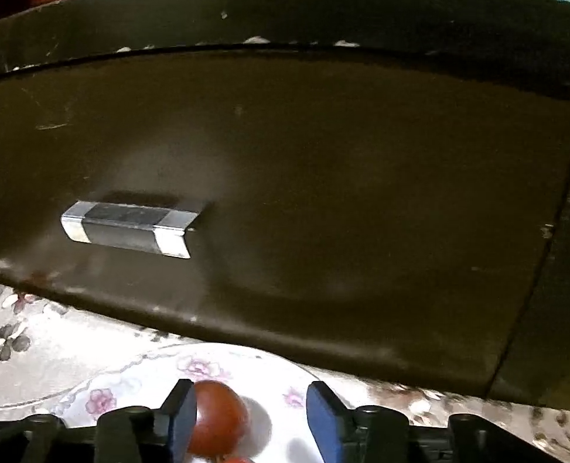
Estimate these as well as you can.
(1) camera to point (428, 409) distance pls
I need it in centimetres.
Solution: 23.0
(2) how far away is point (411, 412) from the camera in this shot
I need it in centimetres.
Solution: 23.1
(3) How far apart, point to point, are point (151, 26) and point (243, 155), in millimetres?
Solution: 78
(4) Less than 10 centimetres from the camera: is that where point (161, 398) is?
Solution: No.
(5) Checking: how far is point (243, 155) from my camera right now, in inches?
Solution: 8.2
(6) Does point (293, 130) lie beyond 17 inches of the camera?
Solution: No.
